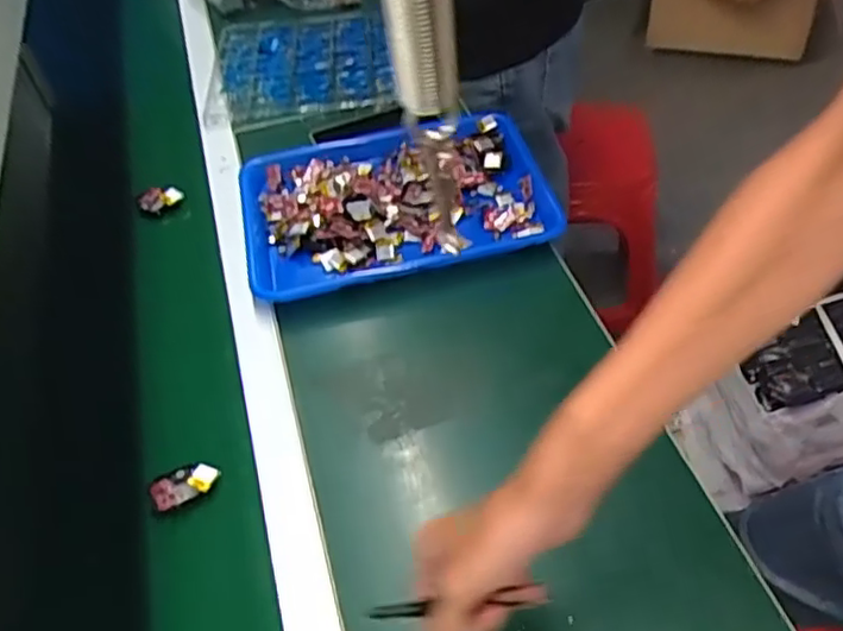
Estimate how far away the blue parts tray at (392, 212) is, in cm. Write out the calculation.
Edge pixels: (245, 252), (548, 183)
True size ≈ 35.4 cm
Apparent size = √((548 − 245)² + (252 − 183)²) = 311 px
Focal length ≈ 730 px
Depth = focal length × true size / apparent size = 730 × 35.4 / 311 = 83.1 cm
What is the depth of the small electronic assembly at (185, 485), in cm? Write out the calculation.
Edge pixels: (149, 501), (220, 471)
True size ≈ 6.4 cm
Apparent size = √((220 − 149)² + (501 − 471)²) = 77 px
Depth = focal length × true size / apparent size = 730 × 6.4 / 77 = 60.7 cm
